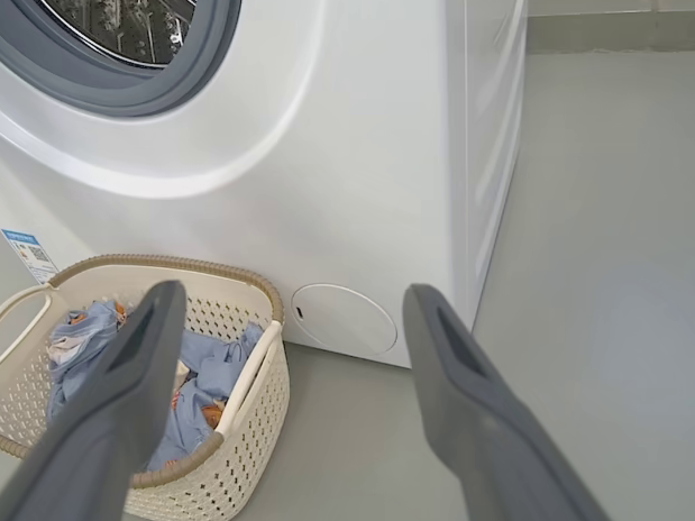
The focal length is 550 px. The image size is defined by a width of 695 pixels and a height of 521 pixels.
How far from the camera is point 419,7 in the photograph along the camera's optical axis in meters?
0.301

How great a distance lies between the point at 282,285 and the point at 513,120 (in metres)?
0.342

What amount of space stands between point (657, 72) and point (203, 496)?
34.03 inches

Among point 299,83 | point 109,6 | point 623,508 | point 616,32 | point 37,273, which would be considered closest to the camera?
point 299,83

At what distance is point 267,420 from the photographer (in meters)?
0.456

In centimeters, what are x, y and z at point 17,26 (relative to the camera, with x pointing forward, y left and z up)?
(45.8, 29.7, 21.1)

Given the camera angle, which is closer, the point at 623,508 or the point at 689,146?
the point at 623,508

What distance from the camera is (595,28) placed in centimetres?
90.8

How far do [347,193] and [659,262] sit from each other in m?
0.385

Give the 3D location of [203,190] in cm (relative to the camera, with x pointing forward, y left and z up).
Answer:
(46.5, 12.2, 6.0)

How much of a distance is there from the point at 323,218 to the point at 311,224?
0.045ft

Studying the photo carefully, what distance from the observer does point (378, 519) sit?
1.564 feet

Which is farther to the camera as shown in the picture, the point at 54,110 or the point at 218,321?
the point at 218,321

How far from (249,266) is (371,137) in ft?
0.659

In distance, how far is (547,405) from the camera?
52.5cm

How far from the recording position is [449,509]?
47.5 centimetres

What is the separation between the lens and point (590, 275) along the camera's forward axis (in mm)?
623

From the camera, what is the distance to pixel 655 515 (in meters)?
0.454

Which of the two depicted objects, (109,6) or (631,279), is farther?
(631,279)

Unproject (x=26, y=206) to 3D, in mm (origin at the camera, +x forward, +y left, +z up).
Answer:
(584, 356, 59)

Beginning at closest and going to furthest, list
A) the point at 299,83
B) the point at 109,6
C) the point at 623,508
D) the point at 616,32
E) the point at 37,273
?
the point at 299,83
the point at 623,508
the point at 109,6
the point at 37,273
the point at 616,32

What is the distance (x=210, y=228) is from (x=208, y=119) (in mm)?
110

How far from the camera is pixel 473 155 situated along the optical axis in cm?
42.9
